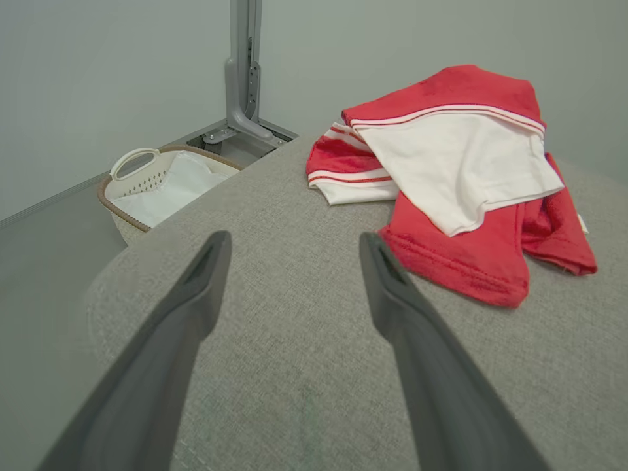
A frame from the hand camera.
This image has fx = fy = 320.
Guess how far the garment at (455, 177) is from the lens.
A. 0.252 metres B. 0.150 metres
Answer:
A.
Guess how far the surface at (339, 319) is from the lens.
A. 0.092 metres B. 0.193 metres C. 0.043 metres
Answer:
B.
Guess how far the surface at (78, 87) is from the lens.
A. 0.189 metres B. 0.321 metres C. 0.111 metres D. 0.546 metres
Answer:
D.
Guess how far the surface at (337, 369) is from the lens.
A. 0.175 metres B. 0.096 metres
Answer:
A.
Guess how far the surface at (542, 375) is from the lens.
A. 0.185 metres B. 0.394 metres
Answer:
A.
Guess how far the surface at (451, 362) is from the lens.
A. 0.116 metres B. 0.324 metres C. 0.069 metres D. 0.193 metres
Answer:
C.
